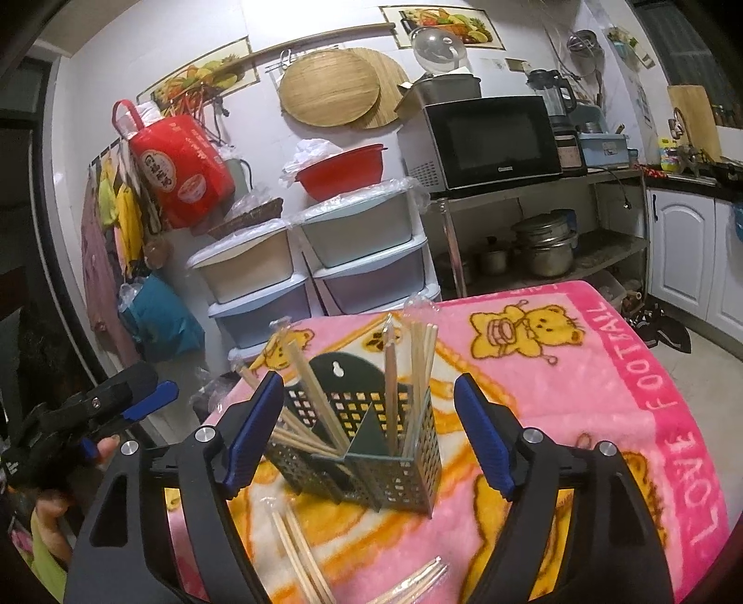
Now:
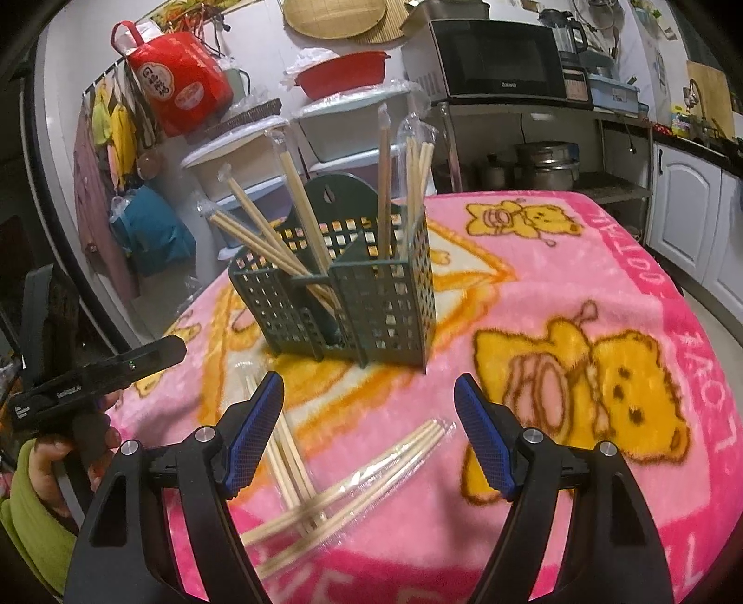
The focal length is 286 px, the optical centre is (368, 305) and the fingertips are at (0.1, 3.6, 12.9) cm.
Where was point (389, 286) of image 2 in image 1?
[397, 470]
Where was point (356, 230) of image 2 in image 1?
[366, 401]
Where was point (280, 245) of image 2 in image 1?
[299, 428]
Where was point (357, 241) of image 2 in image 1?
[368, 417]
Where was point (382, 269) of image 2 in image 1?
[391, 462]
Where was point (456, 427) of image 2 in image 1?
[456, 564]
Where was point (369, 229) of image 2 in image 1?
[378, 401]
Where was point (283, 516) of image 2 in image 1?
out of view
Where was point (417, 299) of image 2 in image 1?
[422, 475]
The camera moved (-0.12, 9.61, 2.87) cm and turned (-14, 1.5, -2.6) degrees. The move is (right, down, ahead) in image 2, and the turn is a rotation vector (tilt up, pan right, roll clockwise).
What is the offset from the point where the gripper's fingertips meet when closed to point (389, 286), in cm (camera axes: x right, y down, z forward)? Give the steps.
Same point in image 1: (397, 470)
Lens distortion: too large to triangulate
Estimated depth ≈ 20.0 cm
Right of the camera = (x - centre x) · depth / focal length = (389 - 368) · 20.0 / 286 = 1.5 cm
Down from the camera = (y - centre y) · depth / focal length = (286 - 305) · 20.0 / 286 = -1.3 cm
From the fingertips = (right, down, depth) - fingertips = (1.5, -1.3, 20.0) - (0.1, 3.6, 12.9) = (1.4, -4.9, 7.1) cm
Between the fingers? no
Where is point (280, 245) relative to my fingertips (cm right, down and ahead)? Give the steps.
Same point in image 1: (299, 428)
Lens distortion: too large to triangulate
Estimated depth ≈ 22.5 cm
Right of the camera ≈ -7.3 cm
Down from the camera ≈ -4.9 cm
From the fingertips = (right, down, depth) - fingertips = (-7.3, -4.9, 22.5) - (0.1, 3.6, 12.9) = (-7.4, -8.5, 9.6) cm
Between the fingers? no
